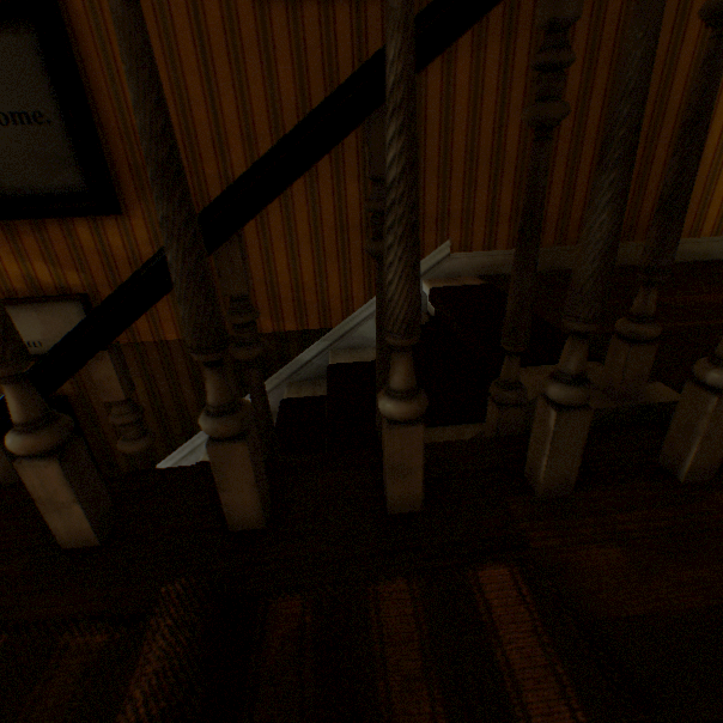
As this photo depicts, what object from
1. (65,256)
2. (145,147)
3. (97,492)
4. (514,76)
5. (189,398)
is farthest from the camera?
(189,398)

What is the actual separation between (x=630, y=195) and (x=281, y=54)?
2272mm

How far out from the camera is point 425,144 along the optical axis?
7.34ft

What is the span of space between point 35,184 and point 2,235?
393mm

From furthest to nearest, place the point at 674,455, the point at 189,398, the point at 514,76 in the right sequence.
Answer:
the point at 189,398 > the point at 514,76 > the point at 674,455

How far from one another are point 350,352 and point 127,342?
4.97 ft

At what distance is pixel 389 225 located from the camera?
593 millimetres

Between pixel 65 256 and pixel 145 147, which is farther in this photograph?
pixel 65 256

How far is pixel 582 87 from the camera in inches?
85.4

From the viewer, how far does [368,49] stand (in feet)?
6.64

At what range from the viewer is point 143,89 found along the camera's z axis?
0.50 m

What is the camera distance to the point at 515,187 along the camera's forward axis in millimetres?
2377

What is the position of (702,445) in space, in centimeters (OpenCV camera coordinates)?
(74, 18, 82)

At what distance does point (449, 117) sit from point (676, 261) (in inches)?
75.5

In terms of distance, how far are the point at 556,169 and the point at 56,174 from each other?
2910 millimetres

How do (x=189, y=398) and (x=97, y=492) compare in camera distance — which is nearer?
(x=97, y=492)

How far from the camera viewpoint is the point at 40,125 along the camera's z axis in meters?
2.05

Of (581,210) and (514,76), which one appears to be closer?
(514,76)

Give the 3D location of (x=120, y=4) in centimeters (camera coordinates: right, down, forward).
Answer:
(-29, -43, 46)

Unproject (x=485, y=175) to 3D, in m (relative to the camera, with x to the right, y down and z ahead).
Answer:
(0.76, -1.15, 2.34)

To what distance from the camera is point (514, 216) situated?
2453 millimetres

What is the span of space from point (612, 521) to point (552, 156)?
2299 millimetres

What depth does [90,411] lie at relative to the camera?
2844mm
